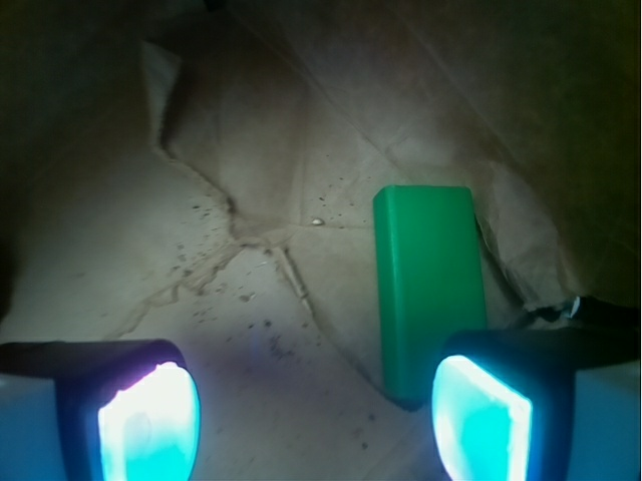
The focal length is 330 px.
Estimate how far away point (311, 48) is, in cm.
12.2
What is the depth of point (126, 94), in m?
0.122
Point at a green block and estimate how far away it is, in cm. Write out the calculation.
Position in the image: (428, 266)
Edge pixels: (379, 296), (483, 290)
Size in pixels = √((483 - 379)² + (296 - 290)²) = 104 px
Real size ≈ 3.2 cm
Distance = focal length × real size / size in pixels = 330 × 3.2 / 104 = 10.2 cm
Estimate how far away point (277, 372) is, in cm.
11.2
